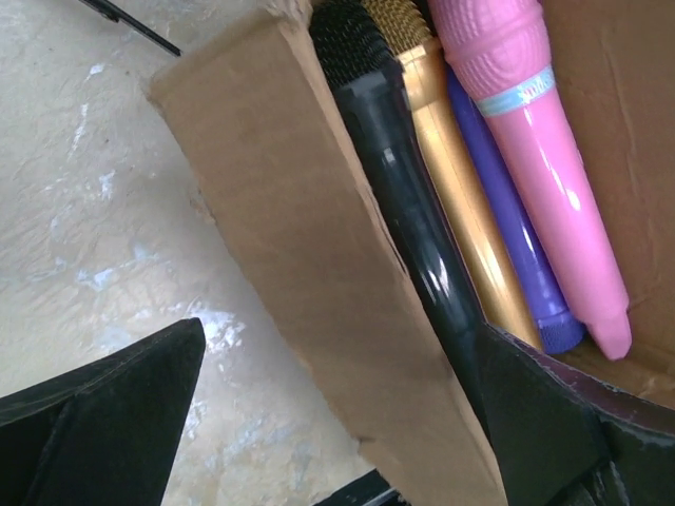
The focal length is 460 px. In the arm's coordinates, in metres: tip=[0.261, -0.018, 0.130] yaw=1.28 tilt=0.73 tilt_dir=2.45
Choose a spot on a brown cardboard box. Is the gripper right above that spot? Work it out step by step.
Brown cardboard box: at (240, 97)
Going straight down, the gripper lands at: (325, 316)
Error right in the picture ~ -0.027 m
Error up in the picture ~ 0.072 m
Picture right, in the arm's axes = (cos(yaw), sin(yaw)) = (cos(1.28), sin(1.28)) = (0.287, 0.958)
Picture up, in the arm's axes = (-sin(yaw), cos(yaw)) = (-0.958, 0.287)
Move = error right * picture right + error up * picture up = -0.027 * (0.287, 0.958) + 0.072 * (-0.958, 0.287) = (-0.077, -0.005) m
Goal = tip + move = (0.261, -0.018) + (-0.077, -0.005) = (0.184, -0.023) m
Length of the move = sqrt((-0.077)**2 + (-0.005)**2) = 0.077 m
Lined up (within 0.02 m)? 0.077 >= 0.02, so no
